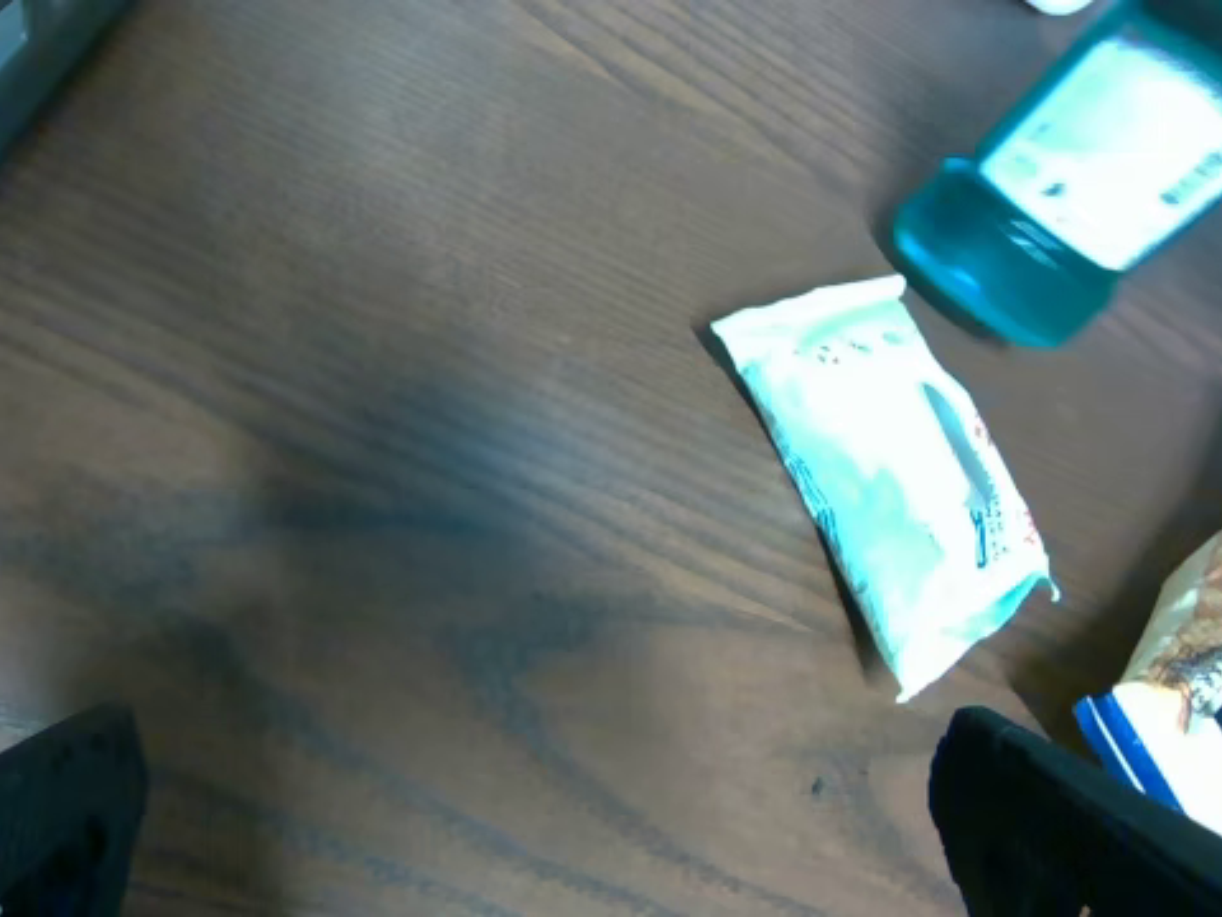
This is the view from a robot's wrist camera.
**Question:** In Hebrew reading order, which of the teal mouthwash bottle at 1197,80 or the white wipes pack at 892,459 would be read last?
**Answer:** the white wipes pack

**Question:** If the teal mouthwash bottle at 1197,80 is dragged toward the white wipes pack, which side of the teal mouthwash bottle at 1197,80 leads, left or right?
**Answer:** left

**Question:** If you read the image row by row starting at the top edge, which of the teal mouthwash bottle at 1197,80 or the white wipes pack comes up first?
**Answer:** the teal mouthwash bottle

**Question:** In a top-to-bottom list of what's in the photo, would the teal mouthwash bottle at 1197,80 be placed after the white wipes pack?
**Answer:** no

